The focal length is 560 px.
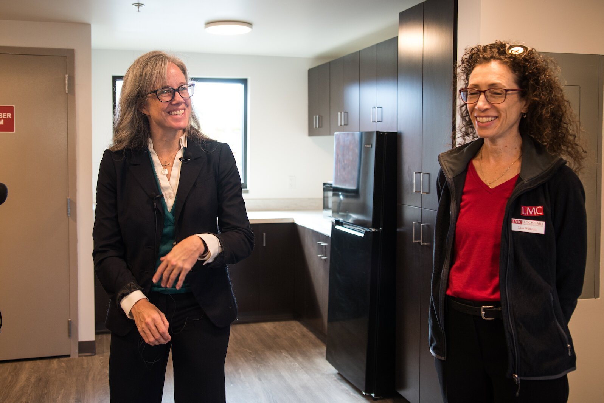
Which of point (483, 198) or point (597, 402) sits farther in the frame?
point (597, 402)

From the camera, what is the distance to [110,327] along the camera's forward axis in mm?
1477

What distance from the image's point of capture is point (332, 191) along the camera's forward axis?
4.03m

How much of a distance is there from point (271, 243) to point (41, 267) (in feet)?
5.72

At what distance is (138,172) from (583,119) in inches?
78.4

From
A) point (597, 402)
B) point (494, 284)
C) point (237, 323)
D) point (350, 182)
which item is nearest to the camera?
point (494, 284)

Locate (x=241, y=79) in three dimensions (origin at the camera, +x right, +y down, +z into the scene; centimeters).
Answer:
(-57, -114, 527)

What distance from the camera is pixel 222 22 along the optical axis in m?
3.84

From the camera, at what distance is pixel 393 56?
360 cm

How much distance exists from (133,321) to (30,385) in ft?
8.05

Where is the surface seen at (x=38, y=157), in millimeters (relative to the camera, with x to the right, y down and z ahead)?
(-1764, -293, 3779)

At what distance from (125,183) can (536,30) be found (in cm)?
196

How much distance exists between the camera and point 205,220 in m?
1.52

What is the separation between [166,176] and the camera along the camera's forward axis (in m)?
1.54

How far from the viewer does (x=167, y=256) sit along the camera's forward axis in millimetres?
1345

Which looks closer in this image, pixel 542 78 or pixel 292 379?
pixel 542 78

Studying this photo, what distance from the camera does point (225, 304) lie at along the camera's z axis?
1.51 m

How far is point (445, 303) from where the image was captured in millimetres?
1629

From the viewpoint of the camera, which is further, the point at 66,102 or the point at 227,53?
the point at 227,53

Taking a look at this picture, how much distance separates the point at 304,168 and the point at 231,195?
386 centimetres

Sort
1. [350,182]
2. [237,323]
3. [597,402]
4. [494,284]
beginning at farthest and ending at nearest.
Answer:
[237,323] → [350,182] → [597,402] → [494,284]

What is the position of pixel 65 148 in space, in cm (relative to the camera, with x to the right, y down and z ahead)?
(-160, -36, 382)

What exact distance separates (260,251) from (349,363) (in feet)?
5.09
